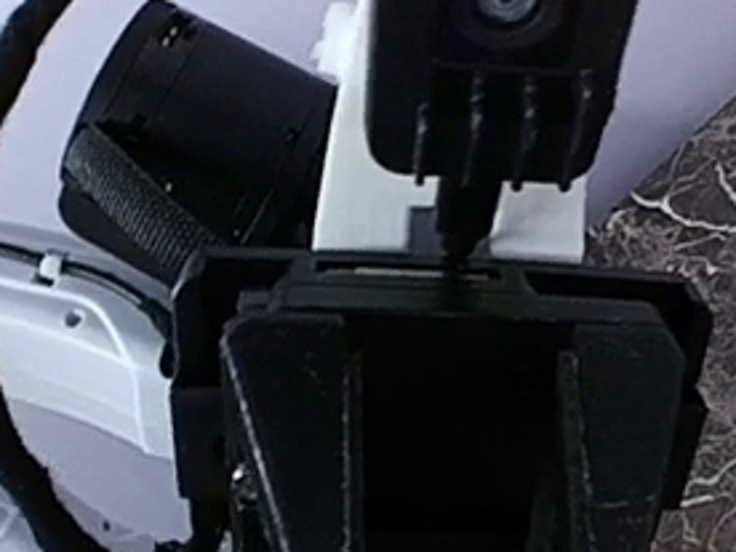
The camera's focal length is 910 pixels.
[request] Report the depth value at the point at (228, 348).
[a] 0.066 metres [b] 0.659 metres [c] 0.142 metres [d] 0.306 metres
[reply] [c]
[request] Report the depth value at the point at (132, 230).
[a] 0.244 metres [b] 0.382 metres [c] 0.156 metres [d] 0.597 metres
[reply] [a]
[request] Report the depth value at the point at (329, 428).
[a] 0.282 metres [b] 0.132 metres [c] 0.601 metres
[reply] [b]
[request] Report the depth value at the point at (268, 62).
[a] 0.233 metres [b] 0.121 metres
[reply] [a]
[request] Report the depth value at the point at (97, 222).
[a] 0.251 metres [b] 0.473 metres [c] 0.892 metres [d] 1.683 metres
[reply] [a]
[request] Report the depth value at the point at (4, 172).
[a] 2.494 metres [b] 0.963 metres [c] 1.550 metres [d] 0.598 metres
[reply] [d]
